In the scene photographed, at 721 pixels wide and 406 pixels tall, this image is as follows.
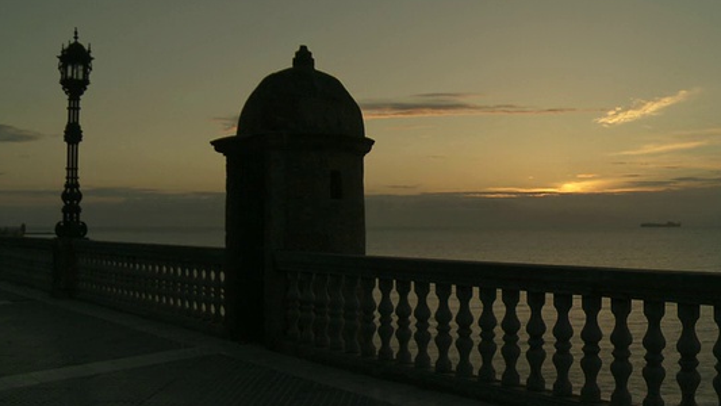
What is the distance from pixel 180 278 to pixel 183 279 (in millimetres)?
85

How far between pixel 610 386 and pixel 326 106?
13.9 m

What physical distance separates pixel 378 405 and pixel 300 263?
2561 mm

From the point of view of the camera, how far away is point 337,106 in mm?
9572

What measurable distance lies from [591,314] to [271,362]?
12.6ft

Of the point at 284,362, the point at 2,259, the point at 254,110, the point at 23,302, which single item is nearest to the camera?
the point at 284,362

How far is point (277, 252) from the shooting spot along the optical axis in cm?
881

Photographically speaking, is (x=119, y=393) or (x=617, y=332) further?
(x=119, y=393)

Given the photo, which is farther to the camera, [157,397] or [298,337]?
[298,337]

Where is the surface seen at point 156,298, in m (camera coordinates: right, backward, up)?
(-3.24, -11.77, -1.52)

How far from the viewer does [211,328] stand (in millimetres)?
10002

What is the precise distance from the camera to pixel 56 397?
258 inches

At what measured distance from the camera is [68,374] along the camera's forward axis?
295 inches

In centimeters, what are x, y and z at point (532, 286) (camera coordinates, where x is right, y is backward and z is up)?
(137, -585, -66)

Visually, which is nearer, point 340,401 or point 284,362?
point 340,401

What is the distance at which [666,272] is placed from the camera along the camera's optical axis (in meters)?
5.03

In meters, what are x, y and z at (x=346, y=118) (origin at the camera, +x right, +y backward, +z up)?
(-0.18, -9.62, 1.10)

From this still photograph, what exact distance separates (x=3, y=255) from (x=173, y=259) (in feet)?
37.9

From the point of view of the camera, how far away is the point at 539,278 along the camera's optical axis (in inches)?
228

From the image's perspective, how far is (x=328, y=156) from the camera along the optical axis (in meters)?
9.27

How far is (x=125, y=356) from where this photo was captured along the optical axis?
845 centimetres

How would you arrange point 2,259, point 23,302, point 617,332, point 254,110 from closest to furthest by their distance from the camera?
point 617,332
point 254,110
point 23,302
point 2,259

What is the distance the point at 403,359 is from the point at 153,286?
19.5 feet
